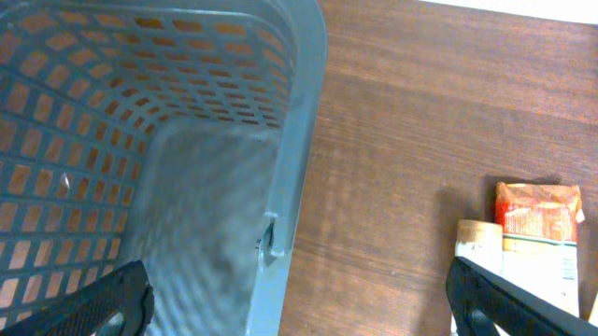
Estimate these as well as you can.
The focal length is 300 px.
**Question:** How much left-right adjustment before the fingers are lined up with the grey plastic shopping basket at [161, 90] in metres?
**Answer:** left by 0.165

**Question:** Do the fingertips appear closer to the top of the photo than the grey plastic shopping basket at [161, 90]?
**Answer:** no

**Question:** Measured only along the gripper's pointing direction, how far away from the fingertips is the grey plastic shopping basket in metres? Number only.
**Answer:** 0.291

